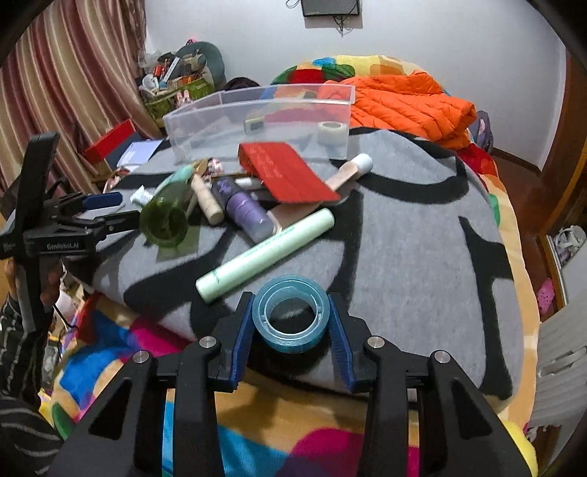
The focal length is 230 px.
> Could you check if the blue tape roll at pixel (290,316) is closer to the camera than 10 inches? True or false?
true
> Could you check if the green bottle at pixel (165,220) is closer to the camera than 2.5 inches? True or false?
false
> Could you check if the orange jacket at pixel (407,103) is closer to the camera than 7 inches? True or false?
false
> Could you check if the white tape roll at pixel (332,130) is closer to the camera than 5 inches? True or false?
false
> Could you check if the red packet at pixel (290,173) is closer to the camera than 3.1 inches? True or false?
false
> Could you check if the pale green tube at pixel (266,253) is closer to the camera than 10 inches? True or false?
true
